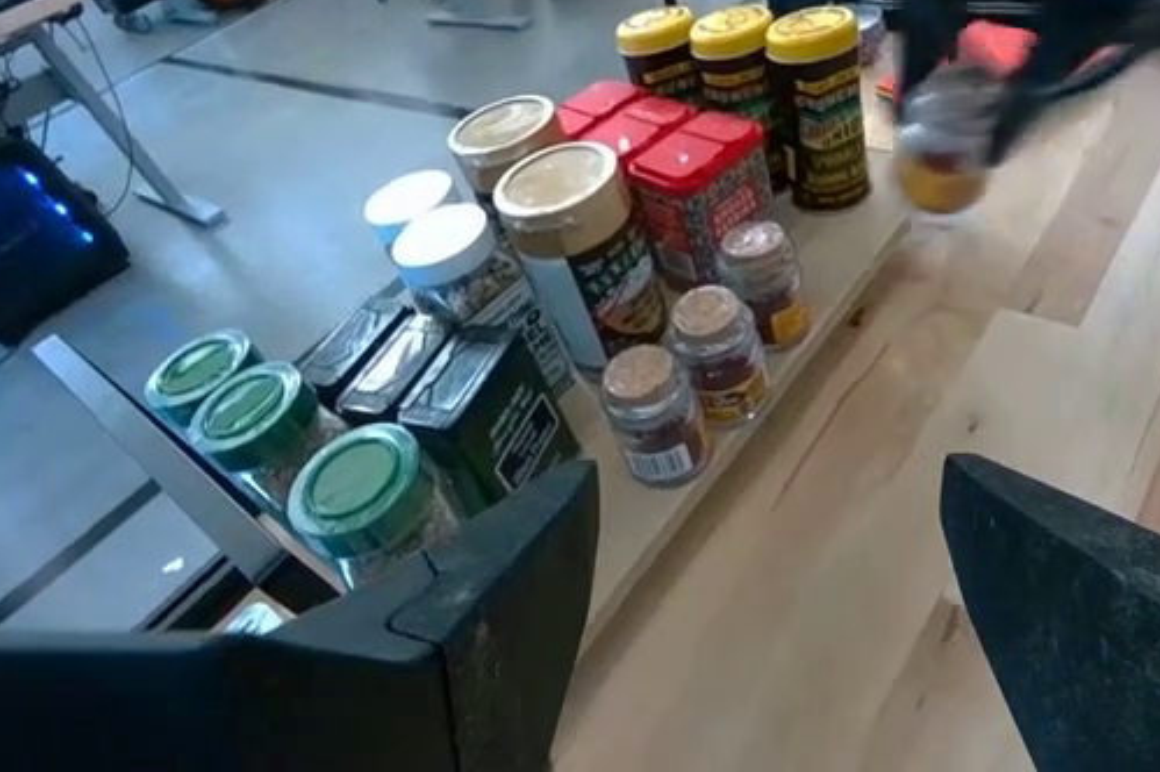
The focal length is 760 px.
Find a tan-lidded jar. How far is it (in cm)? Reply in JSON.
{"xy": [561, 191], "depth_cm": 32.5}
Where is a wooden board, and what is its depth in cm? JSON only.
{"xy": [845, 240], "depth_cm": 43.6}
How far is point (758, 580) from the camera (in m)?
0.35
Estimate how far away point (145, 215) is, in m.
2.93
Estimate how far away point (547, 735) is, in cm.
8.3
